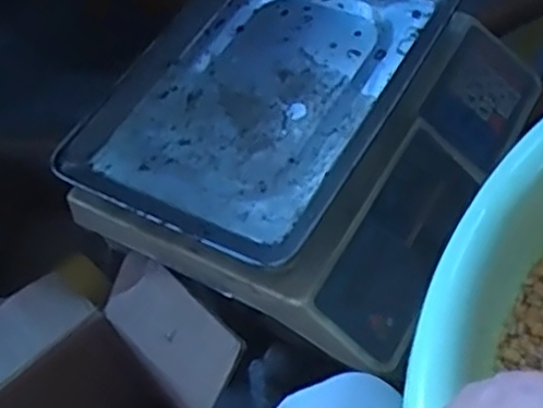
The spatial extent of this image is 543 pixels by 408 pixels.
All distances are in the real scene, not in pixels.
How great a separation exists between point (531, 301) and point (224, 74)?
0.344 metres

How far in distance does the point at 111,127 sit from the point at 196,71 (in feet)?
0.292

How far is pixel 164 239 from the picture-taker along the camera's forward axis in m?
0.610

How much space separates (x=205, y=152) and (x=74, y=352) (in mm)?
255

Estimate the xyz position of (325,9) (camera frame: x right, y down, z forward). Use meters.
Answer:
(0.050, -0.179, 0.671)

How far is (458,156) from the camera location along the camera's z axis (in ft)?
2.032

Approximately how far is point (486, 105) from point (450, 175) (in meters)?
0.087

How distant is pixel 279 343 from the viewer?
0.970 m

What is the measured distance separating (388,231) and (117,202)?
214 millimetres

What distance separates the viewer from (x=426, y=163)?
1.995ft

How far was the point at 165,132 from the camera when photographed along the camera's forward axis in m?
0.634

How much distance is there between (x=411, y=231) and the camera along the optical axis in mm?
597

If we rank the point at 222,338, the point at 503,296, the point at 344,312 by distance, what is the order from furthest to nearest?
the point at 222,338, the point at 344,312, the point at 503,296

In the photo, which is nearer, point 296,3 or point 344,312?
point 344,312

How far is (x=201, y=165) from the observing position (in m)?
0.610

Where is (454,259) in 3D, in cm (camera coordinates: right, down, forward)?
(10.5, 3.2, 41.3)

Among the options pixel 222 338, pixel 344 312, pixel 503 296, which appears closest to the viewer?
pixel 503 296

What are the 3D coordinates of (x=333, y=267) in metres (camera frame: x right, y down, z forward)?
(0.047, 0.049, 0.559)

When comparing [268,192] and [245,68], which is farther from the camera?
[245,68]

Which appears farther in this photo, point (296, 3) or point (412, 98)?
point (296, 3)

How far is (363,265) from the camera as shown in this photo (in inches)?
22.56

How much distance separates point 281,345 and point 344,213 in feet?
1.480

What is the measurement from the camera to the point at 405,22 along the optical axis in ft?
2.101
